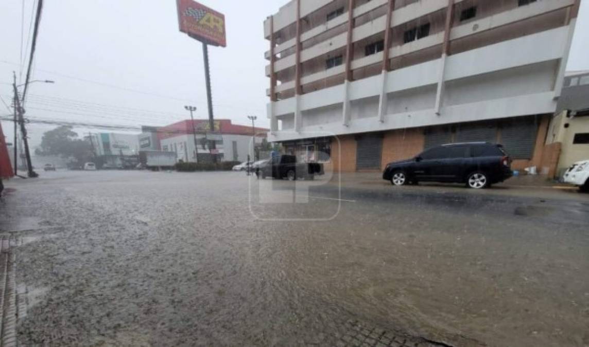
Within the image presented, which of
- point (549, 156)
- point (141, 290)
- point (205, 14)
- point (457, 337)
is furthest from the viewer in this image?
point (205, 14)

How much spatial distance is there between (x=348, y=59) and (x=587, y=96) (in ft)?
53.8

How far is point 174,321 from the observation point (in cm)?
170

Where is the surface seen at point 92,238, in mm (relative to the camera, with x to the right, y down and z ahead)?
(-3433, 1114, 3643)

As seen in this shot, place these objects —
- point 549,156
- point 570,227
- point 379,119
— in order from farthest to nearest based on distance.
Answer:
point 379,119 → point 549,156 → point 570,227

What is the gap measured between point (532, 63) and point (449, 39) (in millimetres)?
4344

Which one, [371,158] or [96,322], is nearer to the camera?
[96,322]

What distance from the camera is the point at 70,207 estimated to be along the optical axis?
614 cm

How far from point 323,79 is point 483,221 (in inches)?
717

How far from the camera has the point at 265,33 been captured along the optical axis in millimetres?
23812

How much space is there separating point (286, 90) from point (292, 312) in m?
23.3

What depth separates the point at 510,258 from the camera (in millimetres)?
2633

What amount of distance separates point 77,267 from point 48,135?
94310mm

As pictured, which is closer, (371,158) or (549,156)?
(549,156)

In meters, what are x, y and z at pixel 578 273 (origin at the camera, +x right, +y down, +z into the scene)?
(3.02, 1.06, 2.27)

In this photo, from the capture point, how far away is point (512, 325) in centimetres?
158

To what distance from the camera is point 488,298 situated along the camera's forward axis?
1.90 m

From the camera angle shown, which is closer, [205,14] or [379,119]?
[379,119]

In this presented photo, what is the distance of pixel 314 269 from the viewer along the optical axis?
253 centimetres

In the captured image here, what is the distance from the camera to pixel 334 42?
18.1 meters

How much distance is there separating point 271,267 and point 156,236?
237cm

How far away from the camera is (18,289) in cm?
216

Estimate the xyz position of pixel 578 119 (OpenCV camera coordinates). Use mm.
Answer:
(12406, -2380, 9328)
